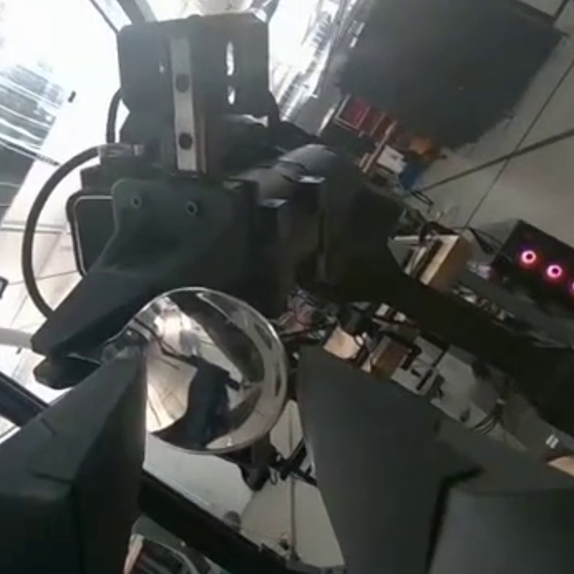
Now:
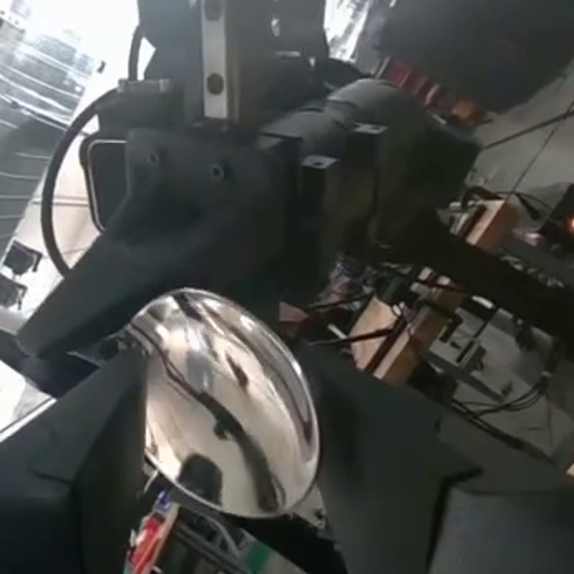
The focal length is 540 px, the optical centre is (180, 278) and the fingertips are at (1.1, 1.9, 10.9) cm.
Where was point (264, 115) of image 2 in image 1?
[227, 172]
